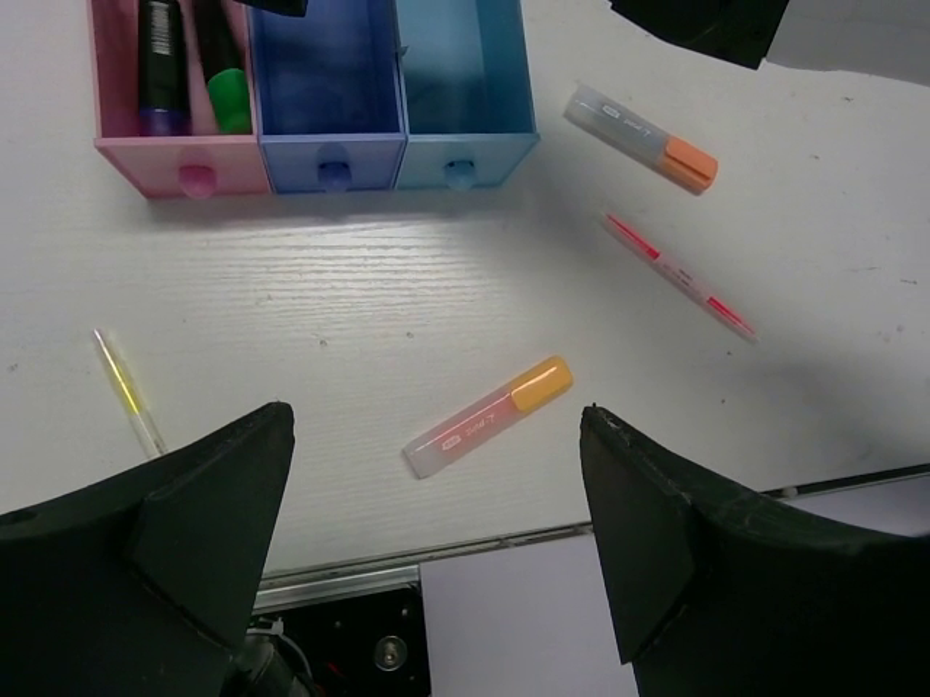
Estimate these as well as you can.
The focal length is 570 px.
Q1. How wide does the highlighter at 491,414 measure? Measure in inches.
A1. Best guess: 0.9 in.

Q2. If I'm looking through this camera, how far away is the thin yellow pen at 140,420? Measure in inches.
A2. I'd say 12.7 in.

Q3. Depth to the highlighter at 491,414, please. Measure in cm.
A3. That's 36.0 cm.

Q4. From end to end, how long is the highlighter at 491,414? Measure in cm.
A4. 11.8 cm or so.

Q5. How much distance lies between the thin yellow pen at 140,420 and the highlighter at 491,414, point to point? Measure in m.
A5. I get 0.206 m.

